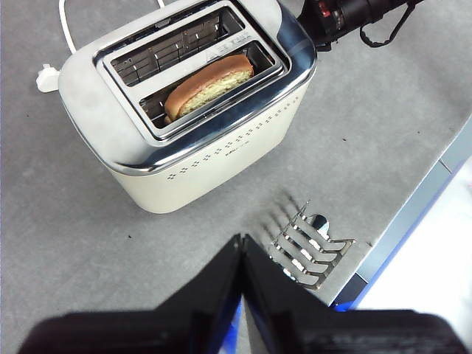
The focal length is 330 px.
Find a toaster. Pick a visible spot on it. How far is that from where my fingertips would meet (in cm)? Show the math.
Where the fingertips would meet: at (244, 257), depth ≈ 12.3 cm
Toaster: at (116, 81), depth ≈ 31.8 cm
Forward = object depth - fingertip depth = 31.8 - 12.3 = 19.5 cm
Right of the fingertips ≈ -11.9 cm
Down from the fingertips ≈ -12.0 cm
Total distance = √(forward² + right² + down²) = √(19.5² + (-11.9)² + (-12.0)²) = 25.8 cm
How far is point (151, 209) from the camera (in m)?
0.427
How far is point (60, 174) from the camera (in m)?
0.471
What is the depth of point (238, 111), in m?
0.322
